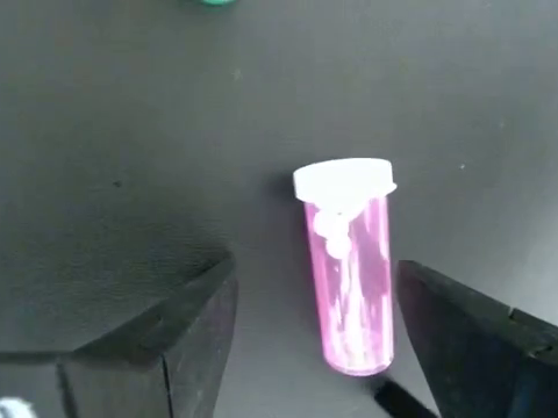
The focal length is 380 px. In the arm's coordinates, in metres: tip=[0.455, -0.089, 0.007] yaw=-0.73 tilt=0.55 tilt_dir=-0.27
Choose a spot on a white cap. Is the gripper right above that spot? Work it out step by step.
White cap: pixel (343, 181)
Going straight down, the gripper lands at: (313, 273)
Gap right in the picture ≈ 0.005 m
Gap up in the picture ≈ 0.027 m
Picture right, in the arm's axes = (cos(yaw), sin(yaw)) = (cos(-0.73), sin(-0.73)) = (0.745, -0.667)
Picture up, in the arm's axes = (-sin(yaw), cos(yaw)) = (0.667, 0.745)
Move = gap right * picture right + gap up * picture up = 0.005 * (0.745, -0.667) + 0.027 * (0.667, 0.745) = (0.022, 0.017) m
Goal = tip + move = (0.455, -0.089) + (0.022, 0.017) = (0.477, -0.072) m
Distance to move = sqrt(0.022^2 + 0.017^2) = 0.028 m
Lined up (within 0.02 m)? 0.028 >= 0.02, so no
